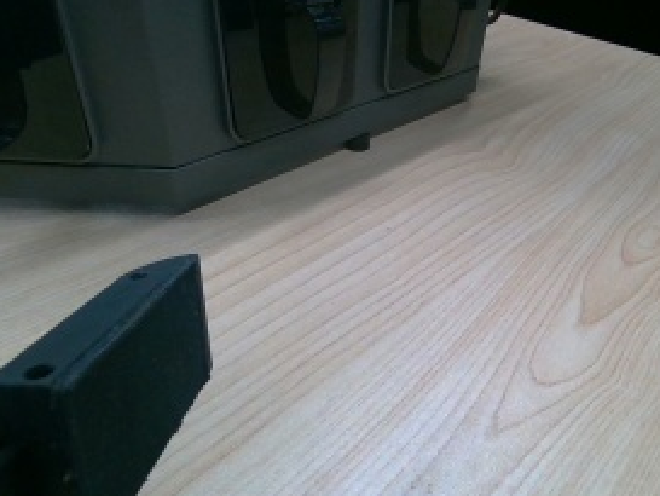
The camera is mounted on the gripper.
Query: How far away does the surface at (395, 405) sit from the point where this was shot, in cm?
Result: 18.9 centimeters
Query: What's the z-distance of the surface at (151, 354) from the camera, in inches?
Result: 3.1 inches
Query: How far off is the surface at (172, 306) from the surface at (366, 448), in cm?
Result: 11.2 centimeters
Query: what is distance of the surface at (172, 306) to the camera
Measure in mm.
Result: 86 millimeters
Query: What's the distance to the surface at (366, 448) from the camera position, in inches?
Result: 6.9 inches
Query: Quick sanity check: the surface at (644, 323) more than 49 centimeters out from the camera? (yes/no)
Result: No
